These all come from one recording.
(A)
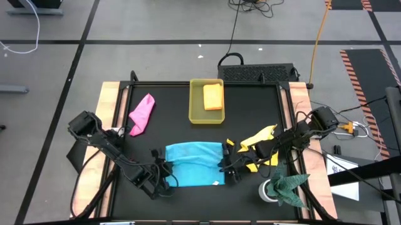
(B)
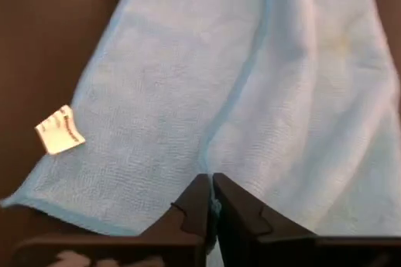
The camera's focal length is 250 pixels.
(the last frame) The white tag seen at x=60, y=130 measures 2.0cm across.
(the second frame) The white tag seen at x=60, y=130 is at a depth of 13.9cm.
